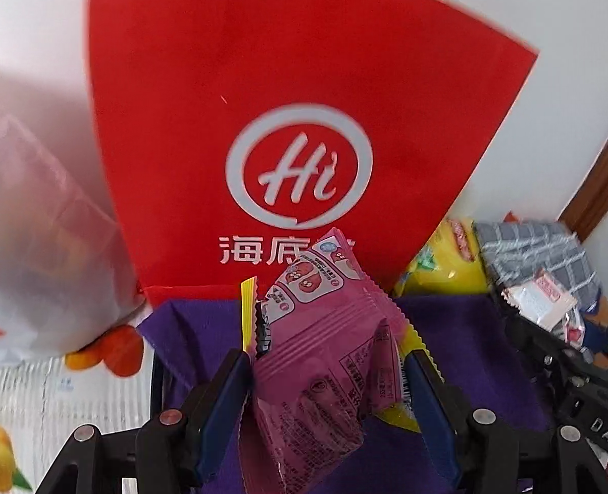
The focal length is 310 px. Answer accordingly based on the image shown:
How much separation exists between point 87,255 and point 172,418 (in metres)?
0.184

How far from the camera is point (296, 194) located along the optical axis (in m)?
0.185

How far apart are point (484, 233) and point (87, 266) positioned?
1.344ft

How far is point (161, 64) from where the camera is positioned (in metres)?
0.111

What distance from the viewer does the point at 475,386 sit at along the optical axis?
0.252 m

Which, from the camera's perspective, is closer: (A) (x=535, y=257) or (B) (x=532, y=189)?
(A) (x=535, y=257)

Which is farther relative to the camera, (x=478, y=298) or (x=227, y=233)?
(x=478, y=298)

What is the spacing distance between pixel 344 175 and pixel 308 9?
9.8 centimetres

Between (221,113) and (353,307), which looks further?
(221,113)

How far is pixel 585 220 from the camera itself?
1.412 feet

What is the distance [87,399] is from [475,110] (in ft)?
1.136

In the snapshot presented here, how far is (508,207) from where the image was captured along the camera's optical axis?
428mm

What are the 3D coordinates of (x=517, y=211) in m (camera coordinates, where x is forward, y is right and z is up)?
(0.441, 0.358, 0.068)

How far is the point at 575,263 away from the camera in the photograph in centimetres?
34.0

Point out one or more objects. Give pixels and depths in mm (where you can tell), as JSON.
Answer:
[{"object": "white plastic bag", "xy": [0, 227]}, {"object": "purple cloth", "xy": [458, 344], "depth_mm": 280}, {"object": "fruit-print tablecloth", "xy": [26, 406]}, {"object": "magenta snack packet", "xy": [326, 379], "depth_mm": 96}, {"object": "red paper bag", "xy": [290, 115], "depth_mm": 146}, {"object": "thin yellow packet", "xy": [247, 313]}]

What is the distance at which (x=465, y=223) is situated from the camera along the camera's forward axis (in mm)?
365

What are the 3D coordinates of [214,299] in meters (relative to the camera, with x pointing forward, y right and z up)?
(0.244, -0.073, -0.042)

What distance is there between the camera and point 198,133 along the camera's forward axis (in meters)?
0.144
